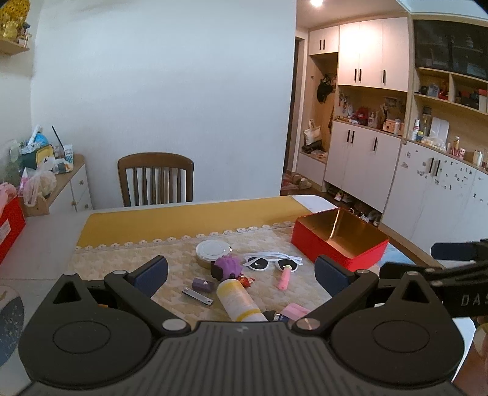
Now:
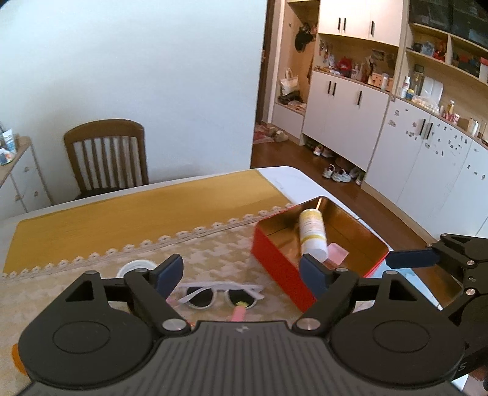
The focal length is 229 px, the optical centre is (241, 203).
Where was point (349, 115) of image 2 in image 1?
[366, 161]
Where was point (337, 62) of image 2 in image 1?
[355, 111]
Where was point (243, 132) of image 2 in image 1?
[273, 175]
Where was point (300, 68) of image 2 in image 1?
[322, 119]
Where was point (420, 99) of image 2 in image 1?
[428, 139]
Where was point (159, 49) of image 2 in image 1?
[207, 97]
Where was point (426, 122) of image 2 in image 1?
[434, 160]
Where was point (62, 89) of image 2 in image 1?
[121, 119]
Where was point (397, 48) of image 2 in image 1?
[406, 93]
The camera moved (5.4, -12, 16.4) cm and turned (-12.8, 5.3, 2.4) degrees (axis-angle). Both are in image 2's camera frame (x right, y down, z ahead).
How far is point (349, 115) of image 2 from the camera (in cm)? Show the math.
Match in image 1: (366, 161)
Lens distortion: too large to triangulate
Depth: about 192.1 cm
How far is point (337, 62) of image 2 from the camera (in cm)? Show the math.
Match in image 1: (355, 111)
Lens distortion: too large to triangulate
Depth: about 209.3 cm
